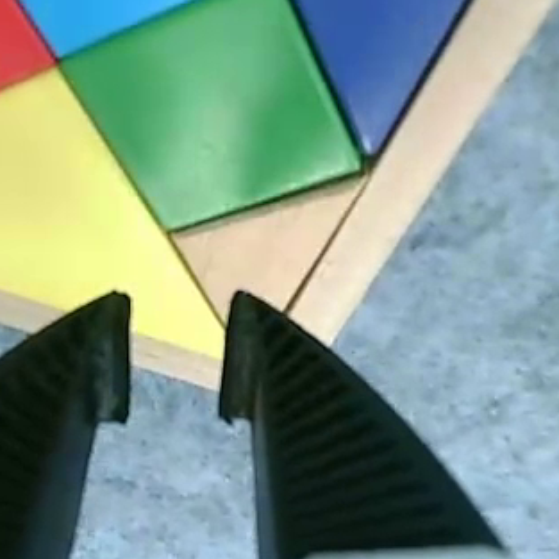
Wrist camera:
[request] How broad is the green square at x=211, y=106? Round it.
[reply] 4 centimetres.
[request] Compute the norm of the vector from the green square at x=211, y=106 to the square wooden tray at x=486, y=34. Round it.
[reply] 4 centimetres.
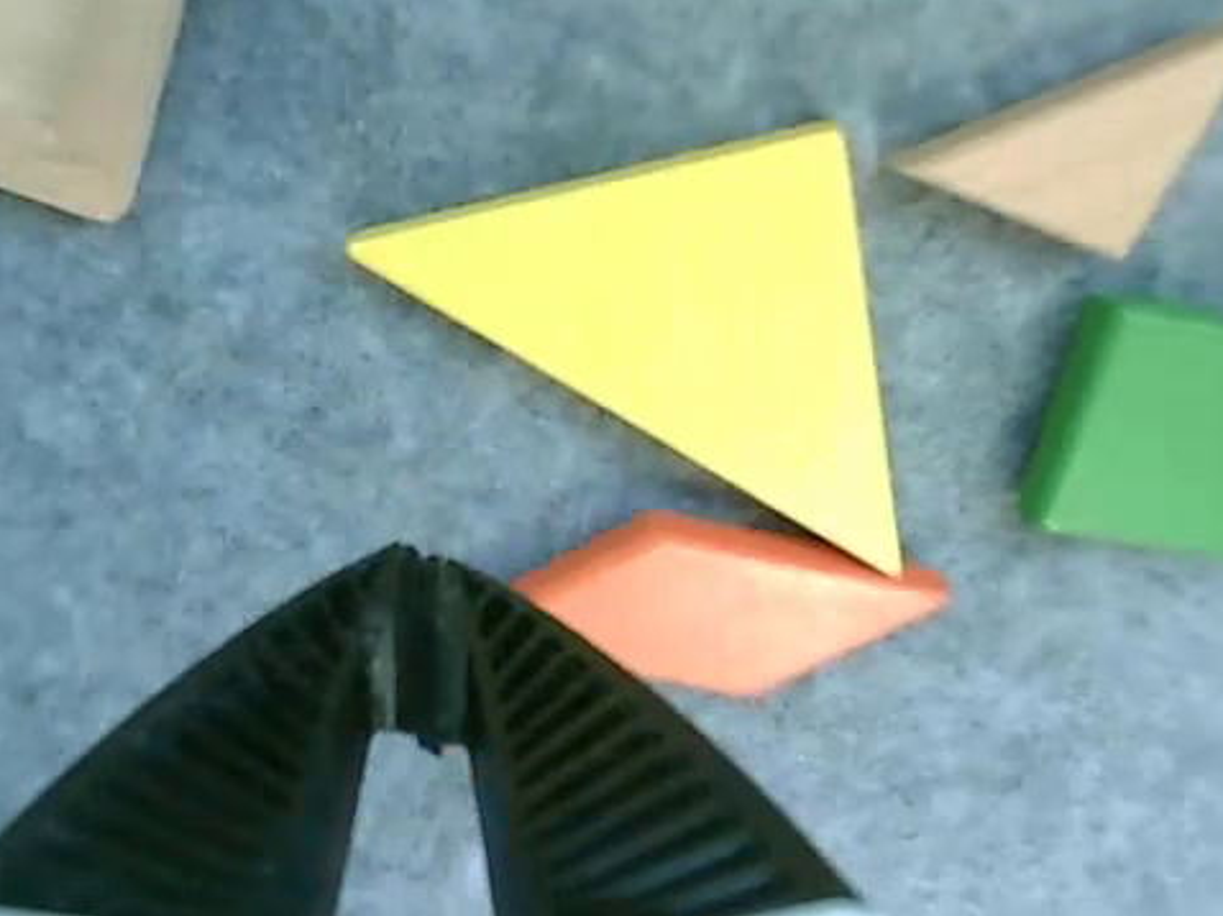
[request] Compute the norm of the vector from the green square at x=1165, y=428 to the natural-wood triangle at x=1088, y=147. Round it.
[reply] 4 centimetres.
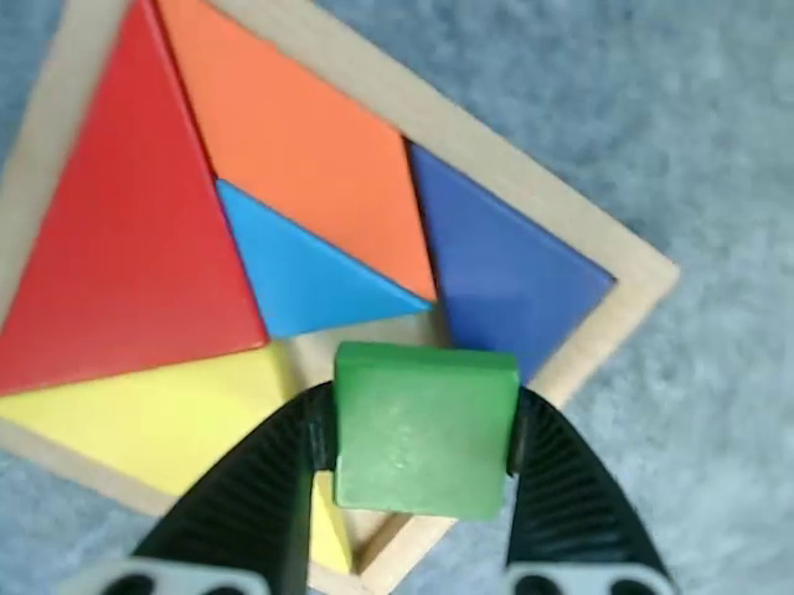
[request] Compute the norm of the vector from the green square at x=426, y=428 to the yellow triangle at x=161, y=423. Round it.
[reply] 6 centimetres.
